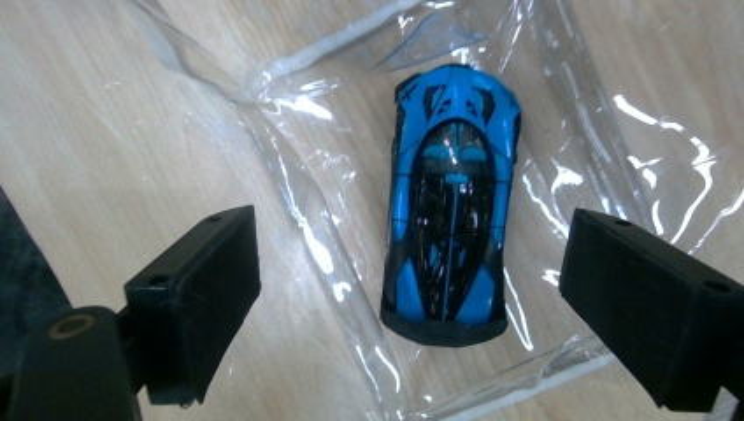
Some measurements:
**depth from camera for the bag**
22.9 cm.

**Determine the physical width of the car.**
6.3 cm.

**I'd like the distance from the camera to the car.**
19.8 cm.

